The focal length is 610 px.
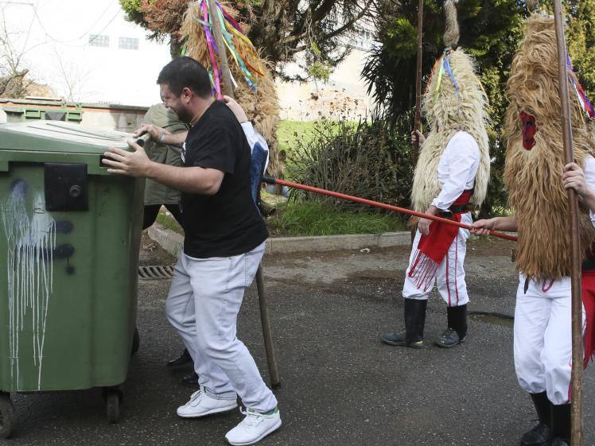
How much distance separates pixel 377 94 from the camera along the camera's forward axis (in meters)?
9.25

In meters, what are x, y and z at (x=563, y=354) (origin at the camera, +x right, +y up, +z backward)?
(1.21, -0.60, -2.77)

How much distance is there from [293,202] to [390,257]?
6.36 feet

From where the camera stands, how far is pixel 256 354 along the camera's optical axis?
424 cm

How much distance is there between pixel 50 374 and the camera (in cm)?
292

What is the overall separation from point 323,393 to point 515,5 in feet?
21.4

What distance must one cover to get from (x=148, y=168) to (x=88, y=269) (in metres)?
0.62

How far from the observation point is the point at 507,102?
8.73 metres

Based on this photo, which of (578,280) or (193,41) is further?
(193,41)

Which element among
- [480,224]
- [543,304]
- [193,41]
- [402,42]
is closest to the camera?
[543,304]

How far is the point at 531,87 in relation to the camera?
297cm

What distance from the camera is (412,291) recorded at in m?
4.45

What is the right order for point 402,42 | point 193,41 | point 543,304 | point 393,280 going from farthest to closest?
point 402,42, point 393,280, point 193,41, point 543,304

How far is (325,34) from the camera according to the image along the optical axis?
9186 millimetres

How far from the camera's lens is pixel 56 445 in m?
2.98

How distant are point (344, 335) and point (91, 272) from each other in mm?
2332

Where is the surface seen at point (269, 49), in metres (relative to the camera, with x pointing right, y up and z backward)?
(-0.39, 2.39, -8.39)

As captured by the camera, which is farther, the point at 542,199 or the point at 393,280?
the point at 393,280

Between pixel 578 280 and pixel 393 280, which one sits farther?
pixel 393 280

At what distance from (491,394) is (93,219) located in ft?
8.55

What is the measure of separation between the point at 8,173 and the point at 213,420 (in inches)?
64.7

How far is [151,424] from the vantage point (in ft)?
10.6

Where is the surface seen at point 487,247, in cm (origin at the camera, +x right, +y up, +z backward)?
(255, -33, -818)
